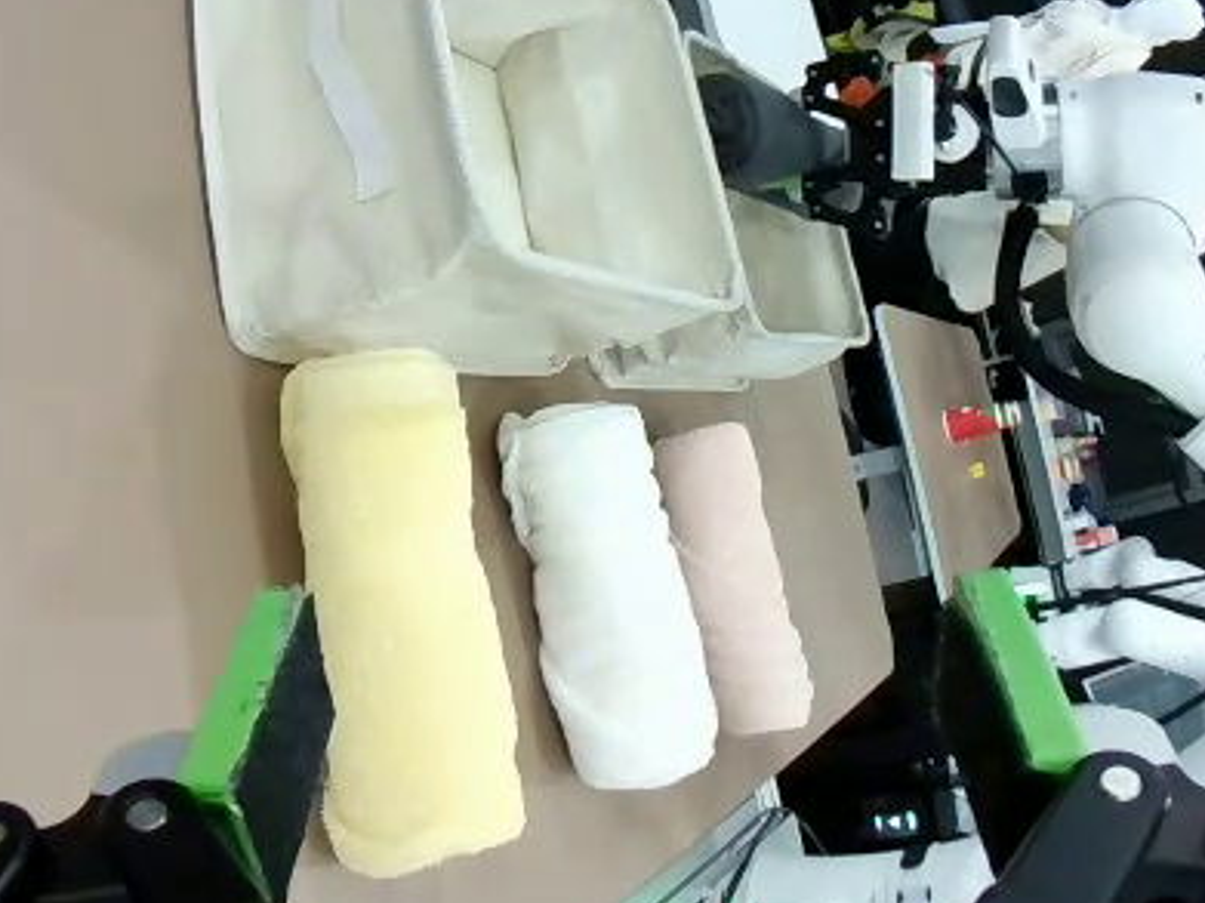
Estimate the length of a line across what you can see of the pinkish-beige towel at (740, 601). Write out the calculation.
Real size ≈ 21.1 cm
Edge pixels: (698, 429), (772, 728)
Apparent size = √((772 - 698)² + (728 - 429)²) = 308 px
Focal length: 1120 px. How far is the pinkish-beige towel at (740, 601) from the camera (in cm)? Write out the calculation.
Distance from the camera = focal length · real size / apparent size = 1120 · 21.1 / 308 = 76.7 cm
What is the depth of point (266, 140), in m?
0.46
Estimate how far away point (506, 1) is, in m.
0.63
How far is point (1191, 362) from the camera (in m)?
0.67
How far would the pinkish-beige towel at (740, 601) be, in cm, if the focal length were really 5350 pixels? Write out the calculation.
Distance from the camera = focal length · real size / apparent size = 5350 · 21.1 / 308 = 366.5 cm
